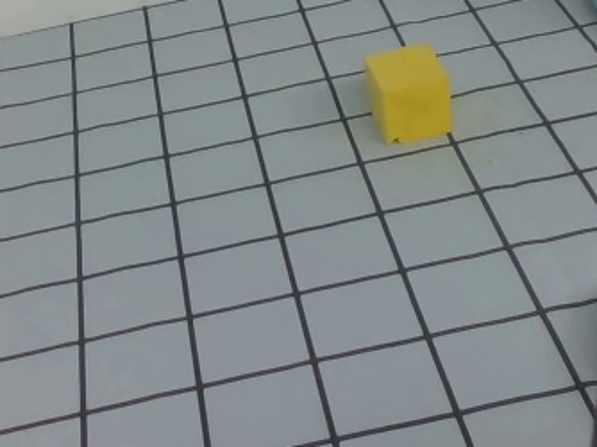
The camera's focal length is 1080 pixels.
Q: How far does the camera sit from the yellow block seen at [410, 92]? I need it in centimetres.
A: 53.1cm
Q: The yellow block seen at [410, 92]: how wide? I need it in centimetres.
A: 4.1cm
